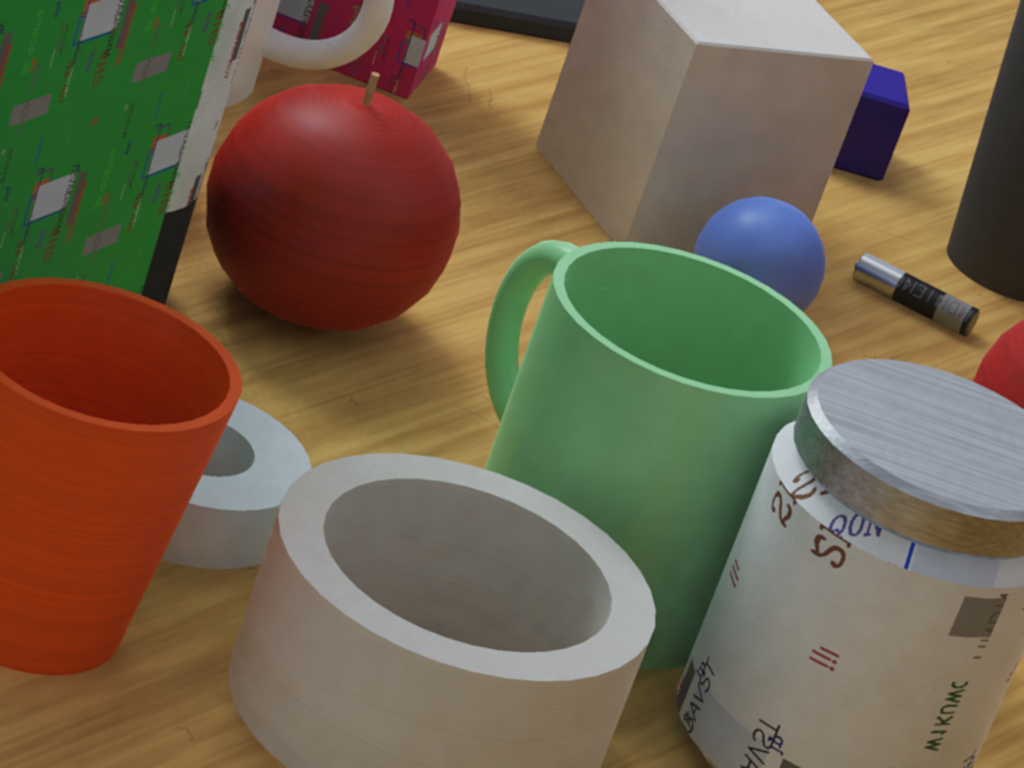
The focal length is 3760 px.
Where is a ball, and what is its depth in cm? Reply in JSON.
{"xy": [767, 246], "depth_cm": 119.9}
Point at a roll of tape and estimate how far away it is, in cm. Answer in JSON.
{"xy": [447, 581], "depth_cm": 99.4}
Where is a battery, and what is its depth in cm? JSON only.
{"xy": [915, 294], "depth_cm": 127.0}
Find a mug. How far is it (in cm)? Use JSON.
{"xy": [644, 419], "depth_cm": 98.4}
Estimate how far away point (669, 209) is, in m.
1.243
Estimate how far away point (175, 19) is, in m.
0.986
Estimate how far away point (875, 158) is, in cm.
135.8
